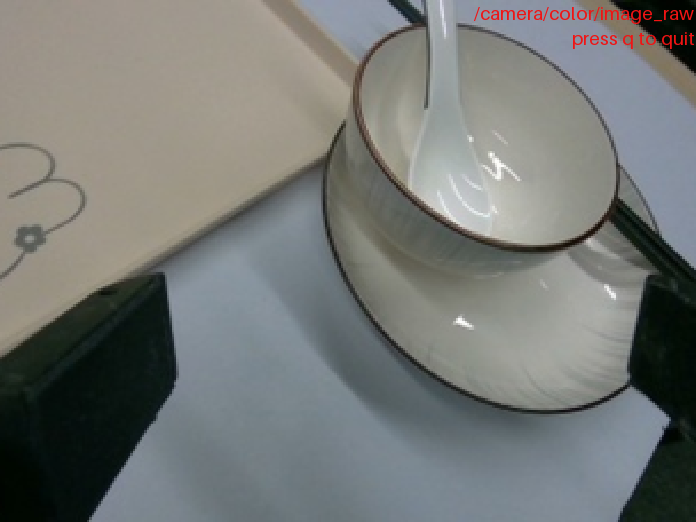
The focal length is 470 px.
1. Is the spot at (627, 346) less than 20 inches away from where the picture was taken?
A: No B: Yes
B
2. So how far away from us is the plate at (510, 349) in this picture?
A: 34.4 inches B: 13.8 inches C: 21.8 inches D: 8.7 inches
D
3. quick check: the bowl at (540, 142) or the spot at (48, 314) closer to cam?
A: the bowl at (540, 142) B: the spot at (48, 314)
B
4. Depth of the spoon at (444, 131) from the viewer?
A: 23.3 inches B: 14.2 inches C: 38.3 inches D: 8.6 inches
D
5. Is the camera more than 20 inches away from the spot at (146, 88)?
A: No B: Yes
A
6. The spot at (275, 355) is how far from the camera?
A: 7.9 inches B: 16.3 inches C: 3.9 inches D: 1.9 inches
A
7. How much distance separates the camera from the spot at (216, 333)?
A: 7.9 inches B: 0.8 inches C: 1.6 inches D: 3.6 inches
A
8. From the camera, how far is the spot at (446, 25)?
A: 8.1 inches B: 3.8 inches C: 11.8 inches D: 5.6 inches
A
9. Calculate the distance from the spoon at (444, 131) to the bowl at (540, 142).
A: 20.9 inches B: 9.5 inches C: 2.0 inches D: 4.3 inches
C
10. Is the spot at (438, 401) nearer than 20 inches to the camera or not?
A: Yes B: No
A
